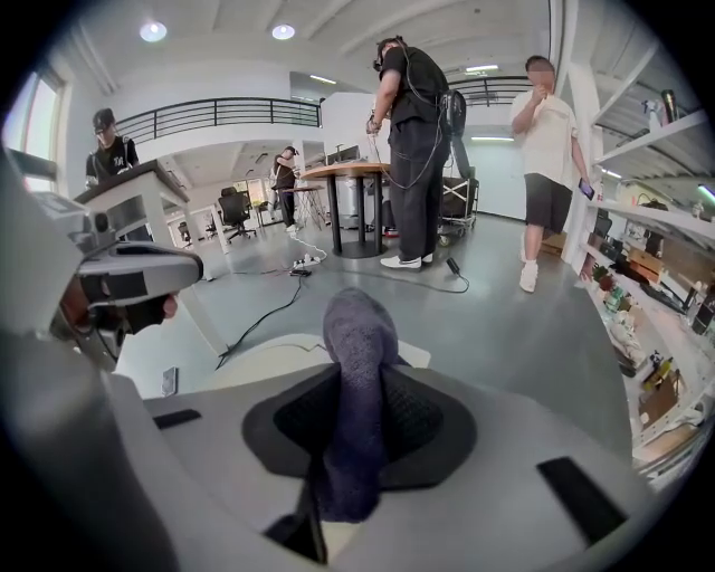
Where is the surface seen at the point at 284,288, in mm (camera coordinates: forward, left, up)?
(1092, 510, -60)

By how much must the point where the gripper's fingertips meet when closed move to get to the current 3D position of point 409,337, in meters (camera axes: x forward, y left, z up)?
(0.572, -0.221, -0.193)

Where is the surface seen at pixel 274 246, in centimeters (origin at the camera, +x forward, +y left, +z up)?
(211.0, 114.4, 45.5)

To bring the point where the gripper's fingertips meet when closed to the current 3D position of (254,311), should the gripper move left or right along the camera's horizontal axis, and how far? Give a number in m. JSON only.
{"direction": "left", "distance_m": 0.600}

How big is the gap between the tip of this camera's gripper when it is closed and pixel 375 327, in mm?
29

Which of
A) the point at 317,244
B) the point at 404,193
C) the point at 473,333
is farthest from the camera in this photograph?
the point at 317,244

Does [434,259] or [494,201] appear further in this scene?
[494,201]

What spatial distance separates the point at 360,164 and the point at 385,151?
2.960 m

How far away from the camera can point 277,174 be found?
2600mm

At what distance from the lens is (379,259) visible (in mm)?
1447

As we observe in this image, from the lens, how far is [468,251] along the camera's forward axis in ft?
5.034

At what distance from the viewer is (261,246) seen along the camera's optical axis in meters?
2.184

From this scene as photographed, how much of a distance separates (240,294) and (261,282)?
19.1cm

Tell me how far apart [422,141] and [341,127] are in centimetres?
425.0

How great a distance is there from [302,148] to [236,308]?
200.54 inches

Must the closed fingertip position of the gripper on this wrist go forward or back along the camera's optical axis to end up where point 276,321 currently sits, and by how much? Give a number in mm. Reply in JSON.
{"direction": "forward", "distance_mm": 687}

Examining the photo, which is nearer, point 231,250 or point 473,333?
point 473,333

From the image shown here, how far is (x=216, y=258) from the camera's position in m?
1.932

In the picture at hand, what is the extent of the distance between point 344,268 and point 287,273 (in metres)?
0.472

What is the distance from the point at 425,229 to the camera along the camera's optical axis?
3.443 feet

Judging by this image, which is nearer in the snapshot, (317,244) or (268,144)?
(317,244)

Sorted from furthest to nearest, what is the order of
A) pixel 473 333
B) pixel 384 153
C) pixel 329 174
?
1. pixel 384 153
2. pixel 329 174
3. pixel 473 333

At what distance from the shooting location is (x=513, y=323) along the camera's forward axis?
2.163 feet

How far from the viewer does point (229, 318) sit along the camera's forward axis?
0.813 metres

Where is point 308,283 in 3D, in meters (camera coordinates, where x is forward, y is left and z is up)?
(1.141, 0.349, -0.022)

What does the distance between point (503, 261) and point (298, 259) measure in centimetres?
194.6

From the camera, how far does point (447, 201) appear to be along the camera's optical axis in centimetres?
209.0
